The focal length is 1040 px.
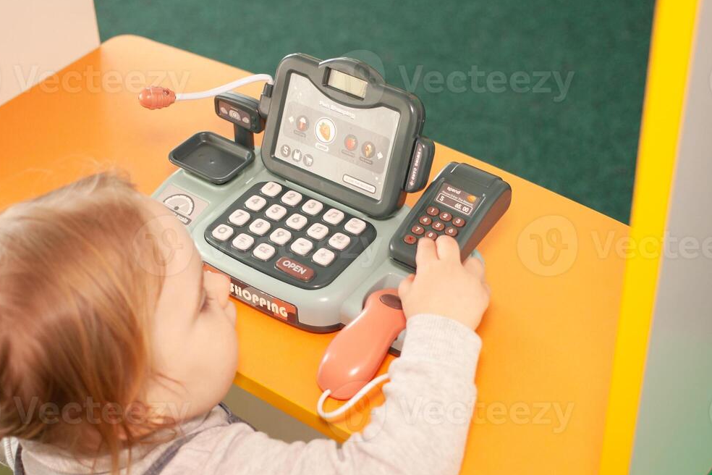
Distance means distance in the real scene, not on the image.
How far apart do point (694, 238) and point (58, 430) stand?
18.0 inches

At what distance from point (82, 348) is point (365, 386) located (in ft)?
0.78

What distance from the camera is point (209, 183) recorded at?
1.03 meters

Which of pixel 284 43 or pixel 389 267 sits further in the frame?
pixel 284 43

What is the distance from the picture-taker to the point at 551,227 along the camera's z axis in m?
1.04

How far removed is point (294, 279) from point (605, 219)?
34 cm

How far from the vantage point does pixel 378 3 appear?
254 centimetres

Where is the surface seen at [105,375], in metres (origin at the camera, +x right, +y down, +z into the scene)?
(-0.17, 0.10, 0.73)

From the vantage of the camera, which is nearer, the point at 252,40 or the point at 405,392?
the point at 405,392

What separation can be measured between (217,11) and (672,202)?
2.12 m

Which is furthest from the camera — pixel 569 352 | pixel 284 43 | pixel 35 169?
pixel 284 43

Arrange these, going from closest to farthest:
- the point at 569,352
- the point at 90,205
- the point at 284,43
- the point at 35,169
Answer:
the point at 90,205, the point at 569,352, the point at 35,169, the point at 284,43

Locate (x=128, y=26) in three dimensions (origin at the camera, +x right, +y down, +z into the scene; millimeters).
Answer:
(-533, -494, 2493)

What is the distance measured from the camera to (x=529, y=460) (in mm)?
809

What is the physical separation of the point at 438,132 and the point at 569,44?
44 centimetres

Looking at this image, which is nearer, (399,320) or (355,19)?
(399,320)

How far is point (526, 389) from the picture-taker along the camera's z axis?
0.87 meters

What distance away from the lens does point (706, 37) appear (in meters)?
0.52

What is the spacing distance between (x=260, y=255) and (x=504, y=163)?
1.24 meters

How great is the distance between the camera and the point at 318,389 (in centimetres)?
87

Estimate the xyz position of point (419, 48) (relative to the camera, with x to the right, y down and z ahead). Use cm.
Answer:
(15, -43, 239)

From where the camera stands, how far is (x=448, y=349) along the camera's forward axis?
816mm

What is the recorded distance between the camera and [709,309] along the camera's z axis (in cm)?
74
